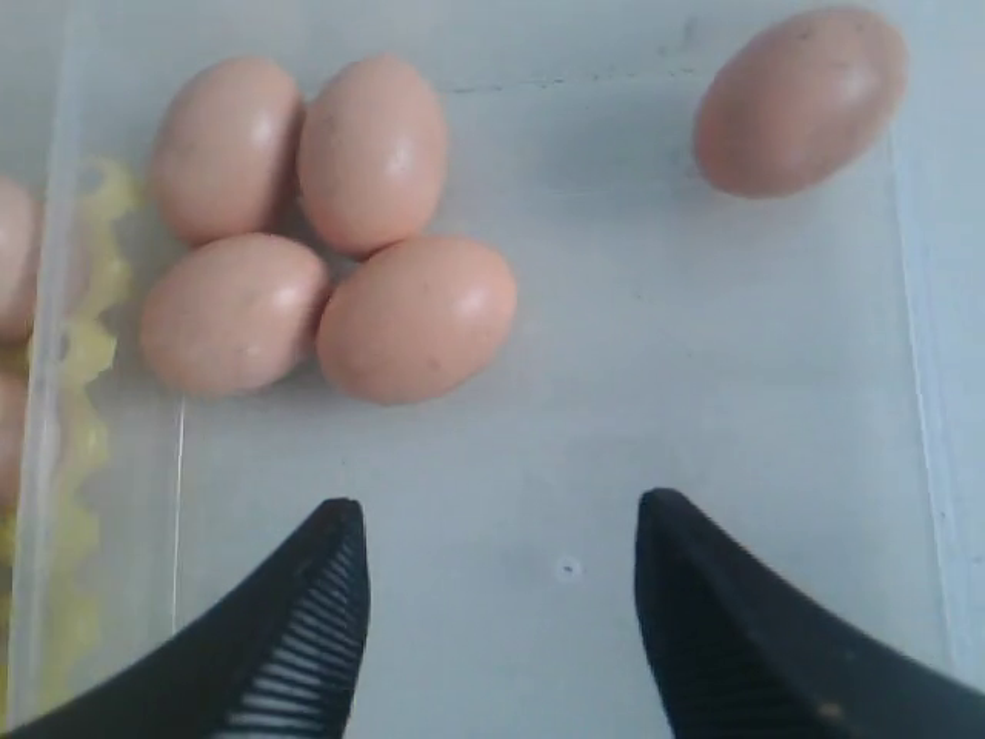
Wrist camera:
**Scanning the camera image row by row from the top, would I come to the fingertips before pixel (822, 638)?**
yes

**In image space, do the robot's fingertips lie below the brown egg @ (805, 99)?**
yes

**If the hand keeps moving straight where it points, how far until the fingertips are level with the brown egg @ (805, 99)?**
3.8 in

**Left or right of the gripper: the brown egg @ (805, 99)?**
right

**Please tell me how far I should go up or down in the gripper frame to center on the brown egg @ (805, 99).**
2.5 in up

